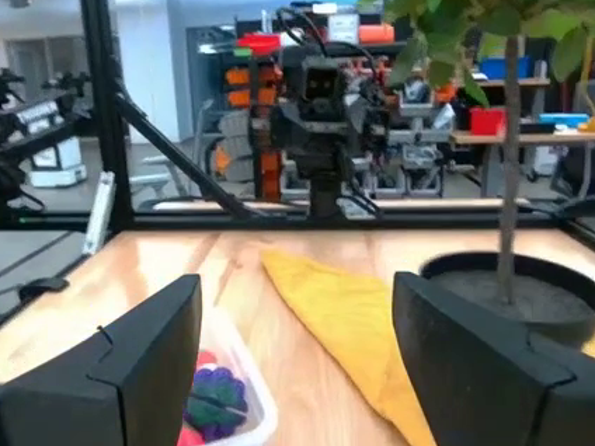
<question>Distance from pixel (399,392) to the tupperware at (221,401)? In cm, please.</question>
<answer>The 3D distance between the tupperware at (221,401) and pixel (399,392) comes to 15.4 centimetres.</answer>
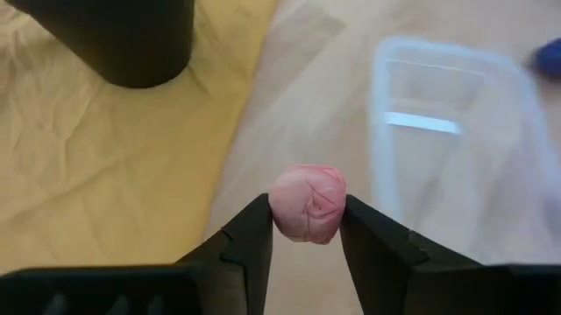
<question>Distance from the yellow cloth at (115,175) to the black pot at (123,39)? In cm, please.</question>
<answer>The 3D distance between the black pot at (123,39) and the yellow cloth at (115,175) comes to 8.7 centimetres.</answer>
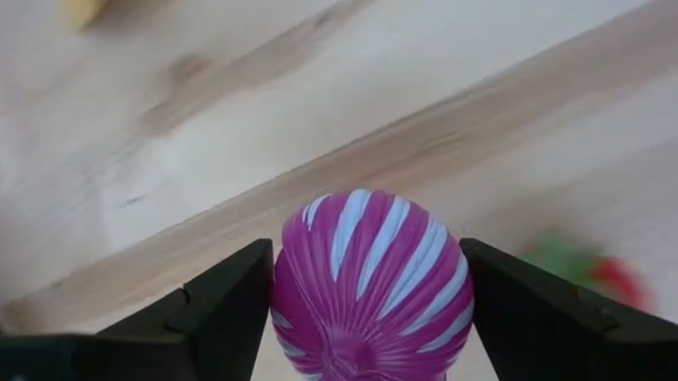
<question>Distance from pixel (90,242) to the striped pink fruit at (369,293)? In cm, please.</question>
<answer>The 3D distance between the striped pink fruit at (369,293) and pixel (90,242) comes to 14.7 centimetres.</answer>
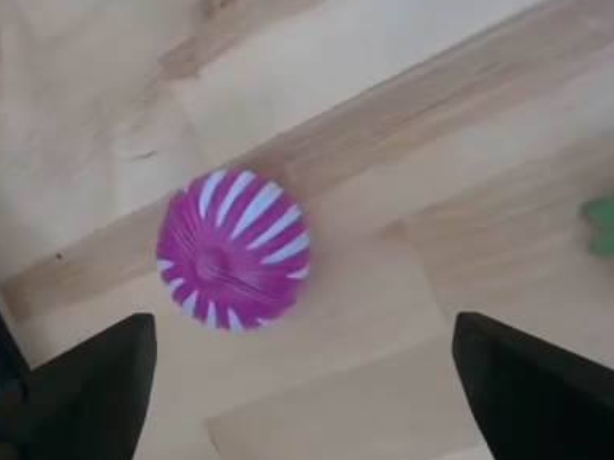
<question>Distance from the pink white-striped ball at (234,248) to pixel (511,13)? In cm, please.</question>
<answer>The 3D distance between pixel (511,13) and the pink white-striped ball at (234,248) comes to 11.6 centimetres.</answer>
